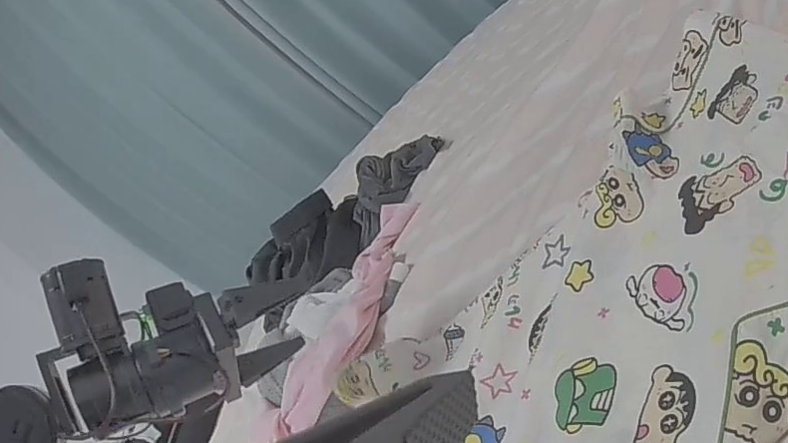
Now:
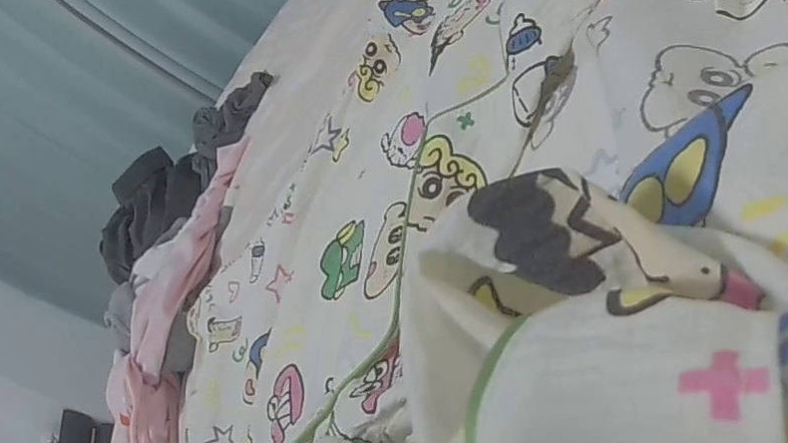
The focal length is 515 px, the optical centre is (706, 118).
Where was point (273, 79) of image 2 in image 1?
[446, 144]
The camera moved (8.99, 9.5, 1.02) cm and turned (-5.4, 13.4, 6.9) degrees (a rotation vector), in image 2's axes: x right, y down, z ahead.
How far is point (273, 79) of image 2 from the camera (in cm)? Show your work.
In image 1: (446, 144)
Lens distortion: too large to triangulate
Depth ≈ 67.1 cm
